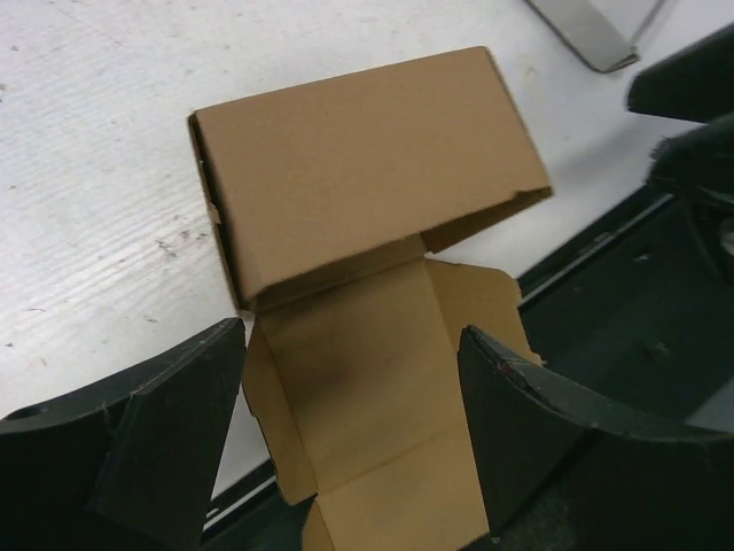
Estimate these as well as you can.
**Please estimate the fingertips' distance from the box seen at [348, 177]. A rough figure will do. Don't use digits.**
Fifty millimetres

